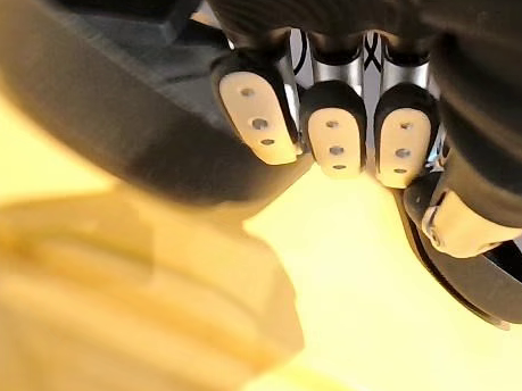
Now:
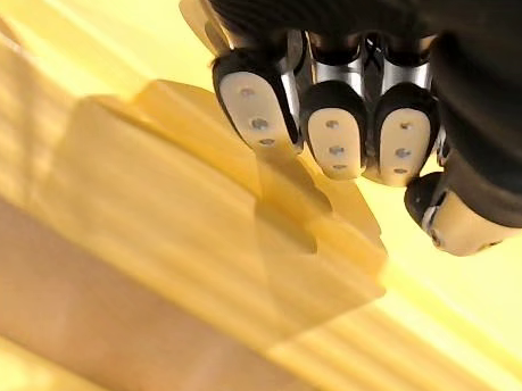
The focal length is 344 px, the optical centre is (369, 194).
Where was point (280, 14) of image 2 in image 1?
on the gripper
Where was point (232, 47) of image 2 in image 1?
on the gripper
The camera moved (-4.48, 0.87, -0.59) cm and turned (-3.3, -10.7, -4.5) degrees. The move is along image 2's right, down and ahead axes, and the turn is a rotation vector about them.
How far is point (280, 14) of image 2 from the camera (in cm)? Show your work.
Match in image 1: it moves with the camera, so can't triangulate
Estimated depth ≈ 7.6 cm
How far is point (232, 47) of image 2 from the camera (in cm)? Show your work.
Match in image 1: it moves with the camera, so can't triangulate
Estimated depth ≈ 9.3 cm
